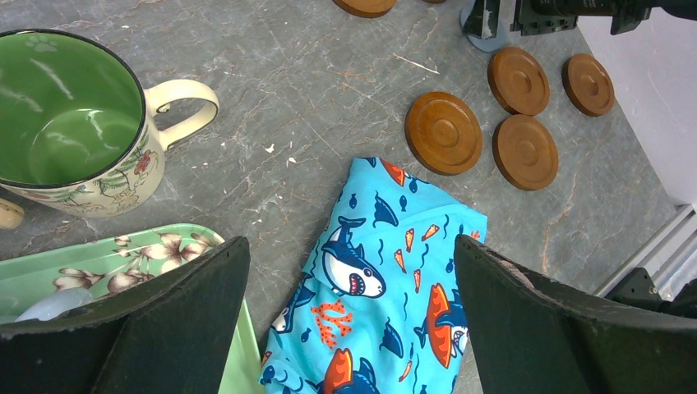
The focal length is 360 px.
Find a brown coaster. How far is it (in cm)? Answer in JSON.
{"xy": [441, 125], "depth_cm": 44.8}
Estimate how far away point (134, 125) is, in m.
0.312
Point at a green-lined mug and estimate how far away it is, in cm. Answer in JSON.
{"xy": [85, 144], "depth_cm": 30.0}
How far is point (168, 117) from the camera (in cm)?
33.6
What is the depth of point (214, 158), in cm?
34.4
